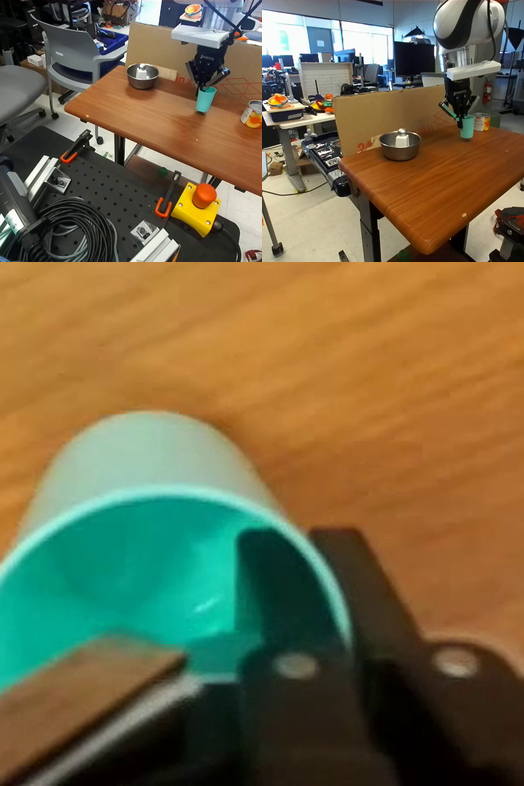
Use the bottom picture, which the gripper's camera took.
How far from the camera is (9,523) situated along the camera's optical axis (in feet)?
0.724

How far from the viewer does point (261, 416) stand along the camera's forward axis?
0.214 meters

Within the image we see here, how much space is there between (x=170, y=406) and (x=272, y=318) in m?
0.023

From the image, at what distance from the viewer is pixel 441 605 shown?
222 mm

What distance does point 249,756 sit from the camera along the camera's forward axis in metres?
0.113

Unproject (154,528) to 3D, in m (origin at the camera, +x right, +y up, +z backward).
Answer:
(-0.018, -0.001, -0.208)

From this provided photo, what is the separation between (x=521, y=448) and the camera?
214mm

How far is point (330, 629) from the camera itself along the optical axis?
0.142m

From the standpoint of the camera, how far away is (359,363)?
21.1 cm

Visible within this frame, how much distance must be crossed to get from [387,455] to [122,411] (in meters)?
0.046

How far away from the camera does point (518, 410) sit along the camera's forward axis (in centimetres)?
21.2

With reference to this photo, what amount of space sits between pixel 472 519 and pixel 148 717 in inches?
4.40

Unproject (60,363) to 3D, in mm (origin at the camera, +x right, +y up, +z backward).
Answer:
(-35, 28, -212)

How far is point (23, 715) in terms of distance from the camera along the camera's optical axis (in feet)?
0.379

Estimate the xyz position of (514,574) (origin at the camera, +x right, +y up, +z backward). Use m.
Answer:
(0.043, -0.008, -0.220)
